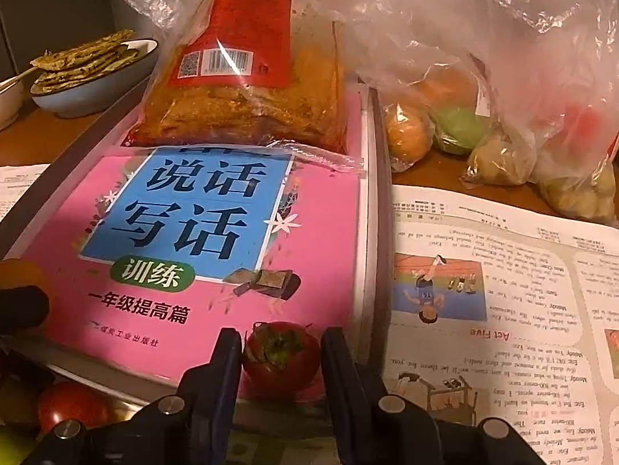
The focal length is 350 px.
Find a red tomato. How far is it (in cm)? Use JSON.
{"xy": [279, 351], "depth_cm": 10.8}
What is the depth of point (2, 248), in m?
0.170
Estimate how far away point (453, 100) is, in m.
0.216
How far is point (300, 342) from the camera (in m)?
0.112
